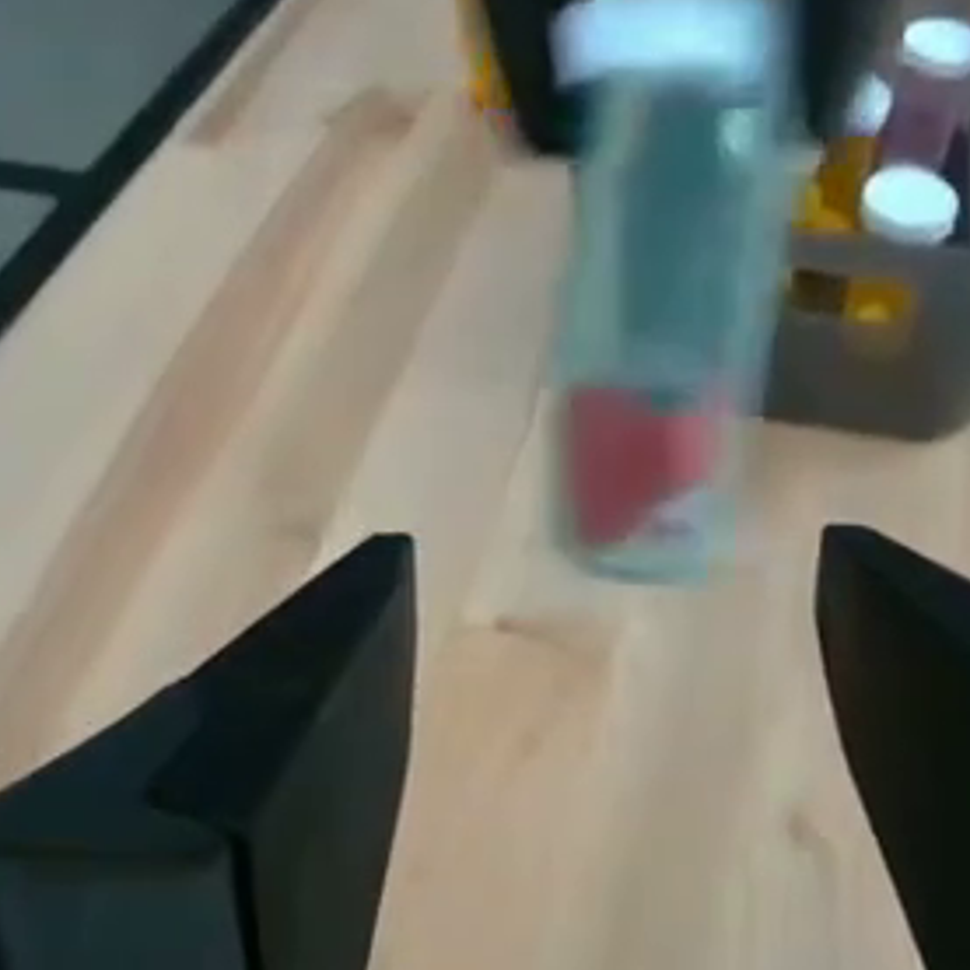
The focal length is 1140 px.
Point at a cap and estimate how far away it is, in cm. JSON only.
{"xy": [908, 197], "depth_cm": 32.3}
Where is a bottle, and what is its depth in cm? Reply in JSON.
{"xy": [667, 47], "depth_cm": 9.8}
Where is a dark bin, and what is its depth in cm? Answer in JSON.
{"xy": [863, 379], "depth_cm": 33.7}
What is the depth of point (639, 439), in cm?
12.3
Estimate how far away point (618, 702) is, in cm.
29.2
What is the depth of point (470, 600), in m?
0.314
